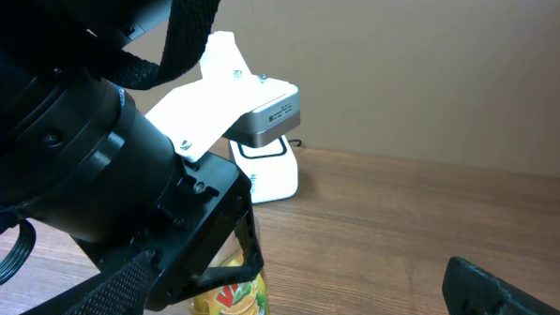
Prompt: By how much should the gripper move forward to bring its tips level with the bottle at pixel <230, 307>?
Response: Roughly 73 millimeters

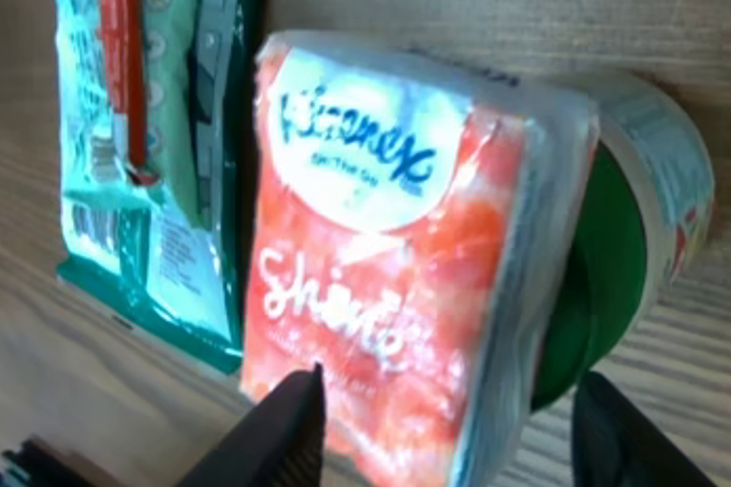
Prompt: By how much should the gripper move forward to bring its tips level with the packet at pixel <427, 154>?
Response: Roughly 18 millimeters

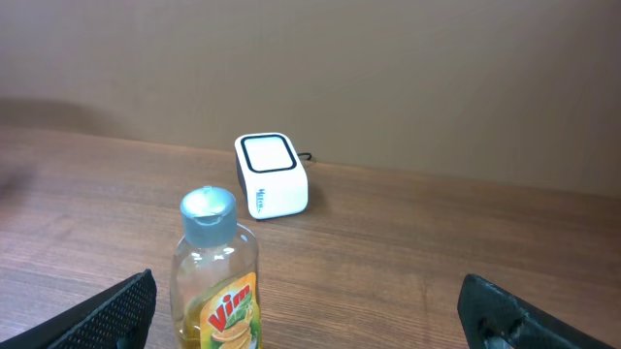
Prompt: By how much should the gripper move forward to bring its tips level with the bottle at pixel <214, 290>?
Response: Roughly 70 millimeters

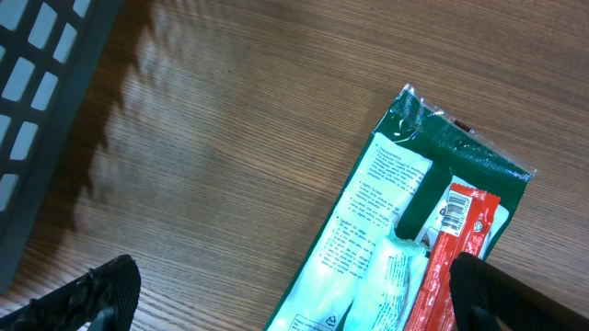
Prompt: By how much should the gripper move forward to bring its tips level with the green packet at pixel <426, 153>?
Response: Roughly 155 millimeters

